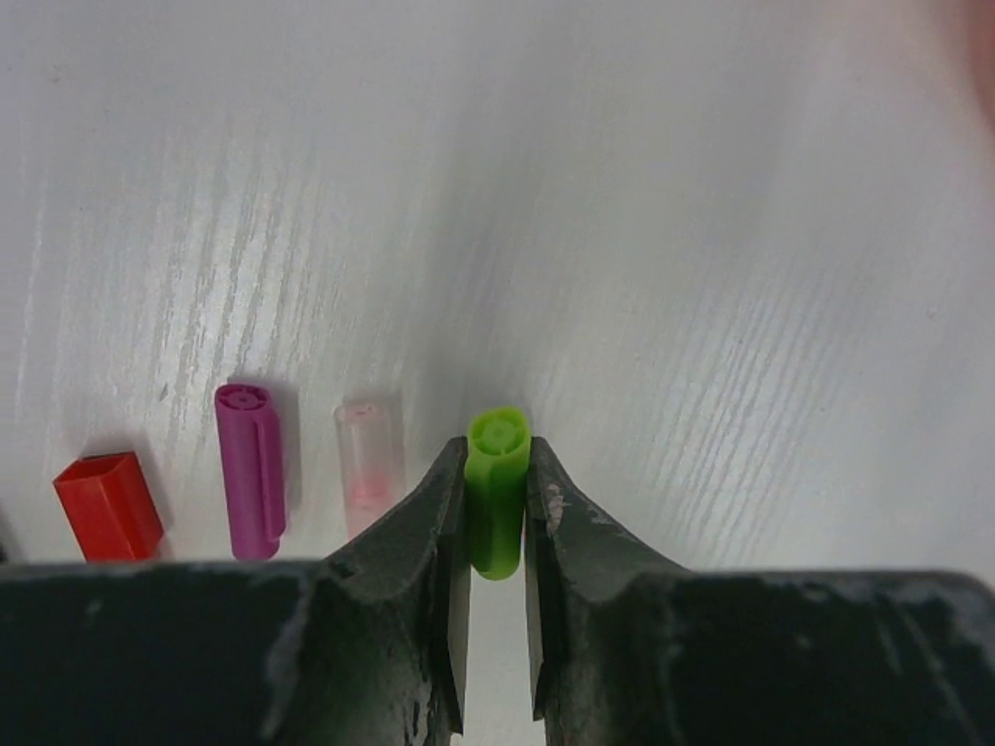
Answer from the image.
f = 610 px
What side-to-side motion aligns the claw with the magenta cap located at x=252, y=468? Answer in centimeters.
Left: 5.4 centimeters
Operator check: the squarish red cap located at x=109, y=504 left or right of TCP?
Left
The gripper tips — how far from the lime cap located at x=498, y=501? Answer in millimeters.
26 millimeters
